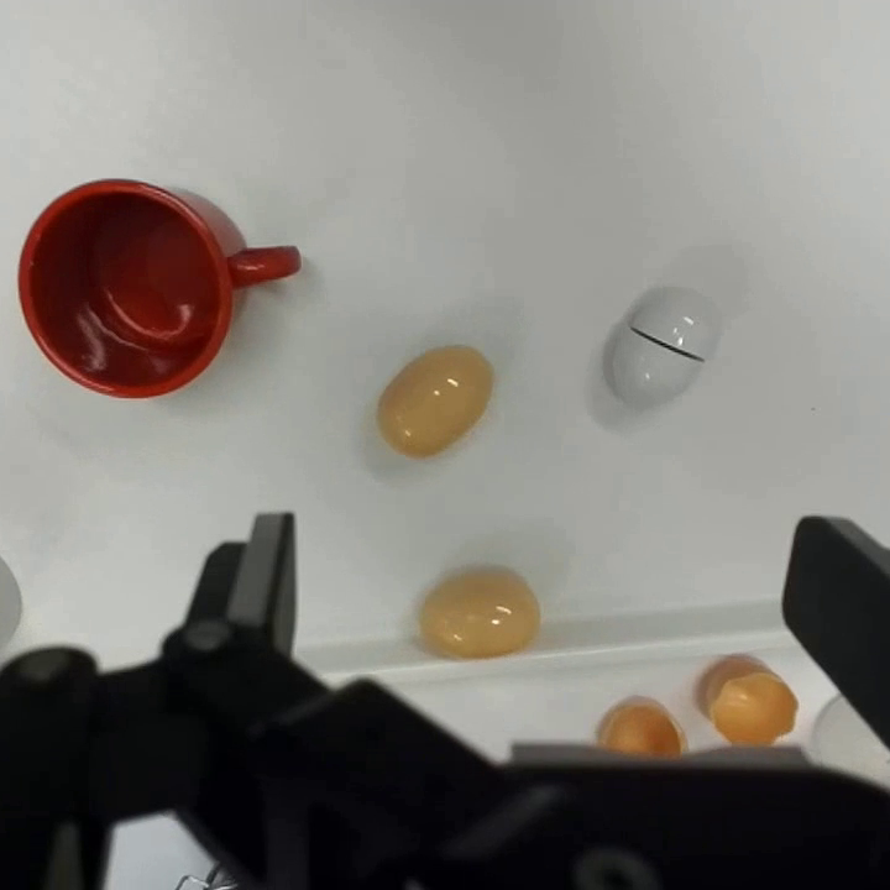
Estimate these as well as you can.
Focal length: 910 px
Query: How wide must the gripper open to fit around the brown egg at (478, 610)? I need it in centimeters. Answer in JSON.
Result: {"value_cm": 6.3}
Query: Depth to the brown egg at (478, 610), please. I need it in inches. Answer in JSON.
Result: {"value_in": 18.7}
